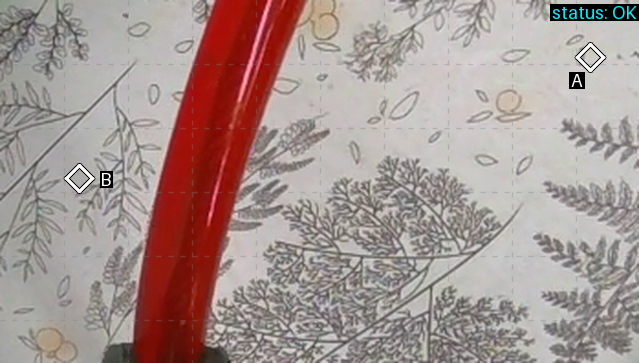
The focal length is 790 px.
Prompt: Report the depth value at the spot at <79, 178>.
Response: about 10.2 inches

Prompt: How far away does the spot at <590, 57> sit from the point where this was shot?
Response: about 10.4 inches

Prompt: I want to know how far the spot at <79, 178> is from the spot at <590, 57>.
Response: about 6.5 inches

